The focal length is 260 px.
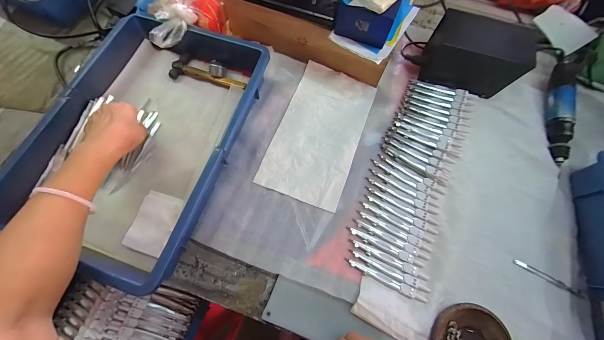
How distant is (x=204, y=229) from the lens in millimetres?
412

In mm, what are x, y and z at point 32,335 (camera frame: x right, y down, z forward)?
(-257, 157, 243)

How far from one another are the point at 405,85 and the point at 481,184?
24.4 cm

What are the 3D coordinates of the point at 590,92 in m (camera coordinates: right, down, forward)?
(0.636, -0.170, 0.564)

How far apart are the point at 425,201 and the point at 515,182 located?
0.634 feet

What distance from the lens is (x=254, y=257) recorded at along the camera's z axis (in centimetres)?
40.3

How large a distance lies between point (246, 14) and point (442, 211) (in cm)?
52.7

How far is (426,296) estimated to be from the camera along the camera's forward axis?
389 mm

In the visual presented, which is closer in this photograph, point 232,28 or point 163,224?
point 163,224

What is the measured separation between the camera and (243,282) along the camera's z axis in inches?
15.72

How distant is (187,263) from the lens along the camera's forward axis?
406mm

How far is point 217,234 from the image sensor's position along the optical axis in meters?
0.410

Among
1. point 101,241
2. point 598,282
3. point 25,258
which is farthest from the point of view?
point 598,282

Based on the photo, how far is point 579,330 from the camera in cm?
38.6

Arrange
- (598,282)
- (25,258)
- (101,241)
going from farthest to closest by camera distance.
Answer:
(598,282) > (101,241) > (25,258)

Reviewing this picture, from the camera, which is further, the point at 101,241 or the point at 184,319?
the point at 184,319

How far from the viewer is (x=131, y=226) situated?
0.406m

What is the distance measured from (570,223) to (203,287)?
64.4 cm

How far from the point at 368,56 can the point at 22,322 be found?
54.6 centimetres

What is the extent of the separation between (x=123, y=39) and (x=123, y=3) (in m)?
0.159

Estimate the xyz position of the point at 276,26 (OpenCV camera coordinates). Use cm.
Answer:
(-5.1, -28.4, 50.6)

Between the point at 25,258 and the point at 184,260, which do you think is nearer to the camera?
the point at 25,258

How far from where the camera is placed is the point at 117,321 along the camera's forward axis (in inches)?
18.27
